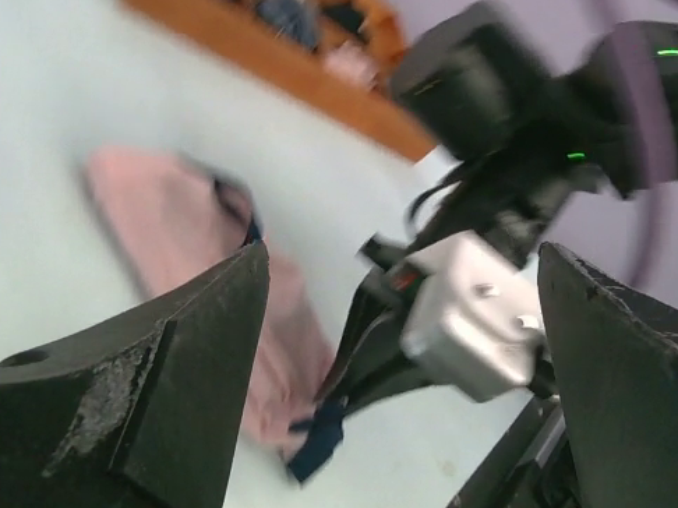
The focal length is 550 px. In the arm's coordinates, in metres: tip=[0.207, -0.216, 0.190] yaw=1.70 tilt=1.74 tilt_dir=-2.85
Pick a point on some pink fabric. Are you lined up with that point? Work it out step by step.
Pink fabric: pixel (169, 223)
Going straight down, the gripper lands at: (94, 487)
Gap right in the picture ≈ -0.024 m (measured in the arm's xy plane; from this camera angle, the point appears right of the landing spot)
Gap up in the picture ≈ 0.151 m
Picture right, in the arm's axes = (cos(yaw), sin(yaw)) = (cos(1.70), sin(1.70)) = (-0.129, 0.992)
Picture up, in the arm's axes = (-sin(yaw), cos(yaw)) = (-0.992, -0.129)
Move = gap right · picture right + gap up · picture up = -0.024 · (-0.129, 0.992) + 0.151 · (-0.992, -0.129) = (-0.147, -0.043) m
New position = tip + move = (0.207, -0.216) + (-0.147, -0.043) = (0.060, -0.259) m
Distance to move = √((-0.147)² + (-0.043)²) = 0.153 m
Lined up (within 0.02 m)? 0.153 ≥ 0.02, so no
